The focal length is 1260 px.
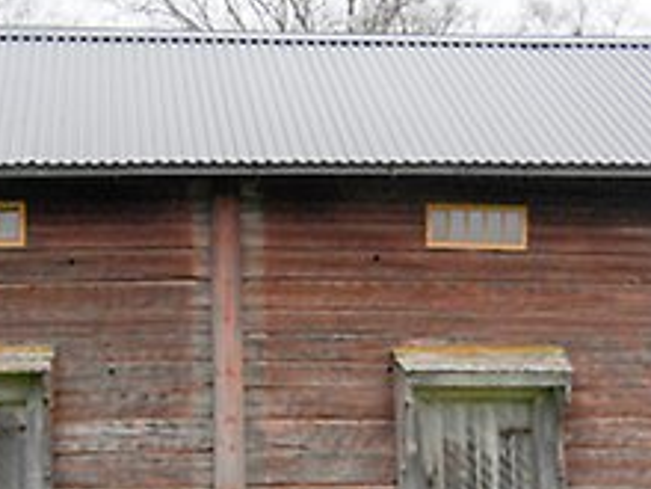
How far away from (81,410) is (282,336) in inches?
82.9

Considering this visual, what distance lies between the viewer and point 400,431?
12231 mm

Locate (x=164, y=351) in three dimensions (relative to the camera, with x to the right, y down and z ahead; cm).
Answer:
(-158, 104, 1224)

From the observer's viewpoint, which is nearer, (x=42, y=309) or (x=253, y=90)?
(x=42, y=309)

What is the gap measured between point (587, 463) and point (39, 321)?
5558 millimetres

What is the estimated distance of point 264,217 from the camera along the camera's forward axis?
1264 cm

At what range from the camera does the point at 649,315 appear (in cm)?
1292

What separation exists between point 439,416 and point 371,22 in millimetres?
20161

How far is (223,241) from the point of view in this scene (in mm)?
12465

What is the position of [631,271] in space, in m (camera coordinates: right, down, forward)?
(3.05, 0.29, 13.01)

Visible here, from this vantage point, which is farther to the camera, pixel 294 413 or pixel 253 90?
pixel 253 90

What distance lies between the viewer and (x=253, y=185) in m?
12.6

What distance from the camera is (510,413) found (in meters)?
12.5

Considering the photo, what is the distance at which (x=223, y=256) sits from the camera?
40.8ft

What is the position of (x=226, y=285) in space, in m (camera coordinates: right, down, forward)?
(-0.97, 0.41, 12.37)

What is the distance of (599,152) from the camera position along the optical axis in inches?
508

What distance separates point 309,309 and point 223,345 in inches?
36.9

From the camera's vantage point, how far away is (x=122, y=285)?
12.3m

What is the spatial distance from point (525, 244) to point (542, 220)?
307 millimetres

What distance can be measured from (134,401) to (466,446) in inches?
129
